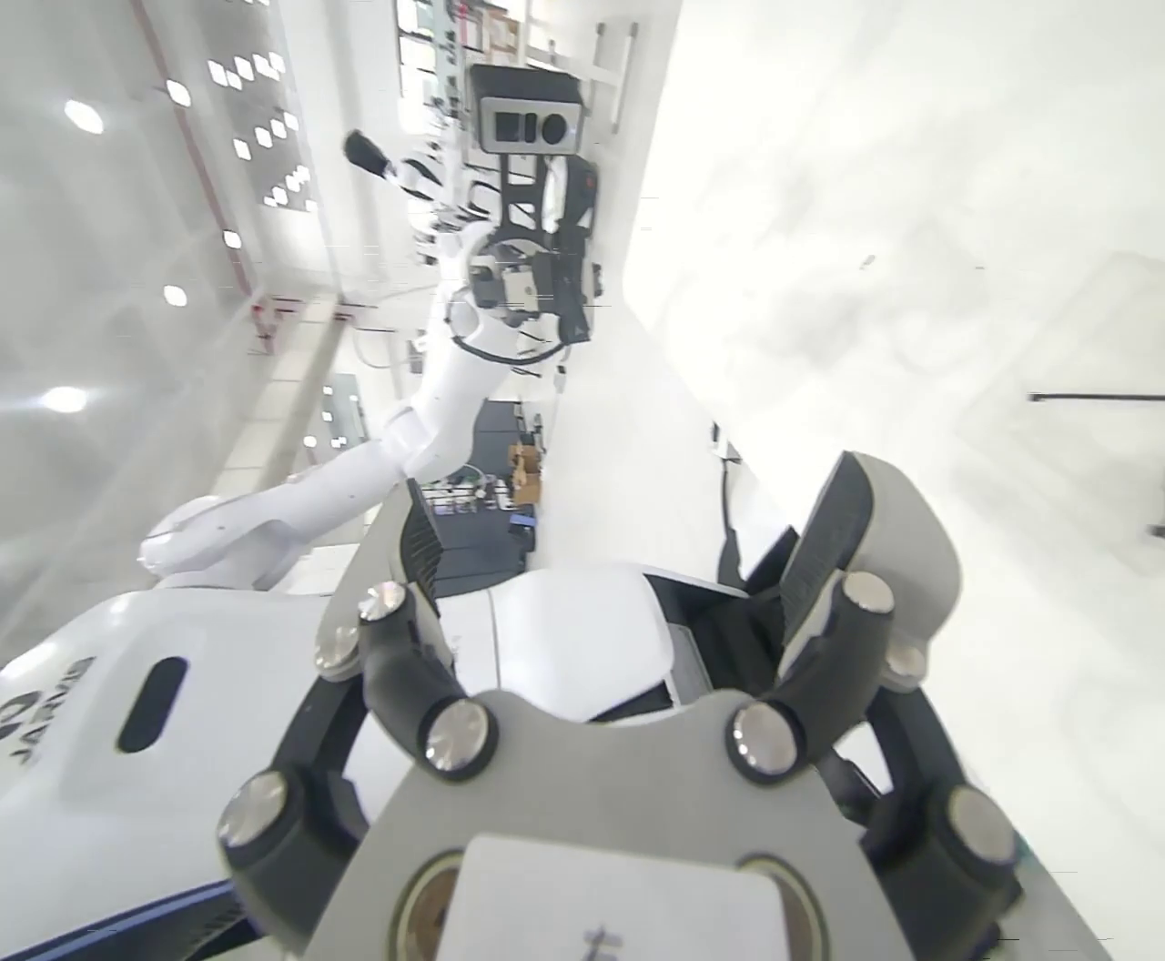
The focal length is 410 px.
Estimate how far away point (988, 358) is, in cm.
23.1
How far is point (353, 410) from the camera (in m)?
5.39
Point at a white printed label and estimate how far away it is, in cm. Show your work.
Location: (523, 899)
Edges: (453, 898), (779, 898)
Size in pixels = 779 - 453 = 326 px
Real size ≈ 3.5 cm
Depth = focal length × real size / size in pixels = 410 × 3.5 / 326 = 4.4 cm
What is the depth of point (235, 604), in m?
0.40
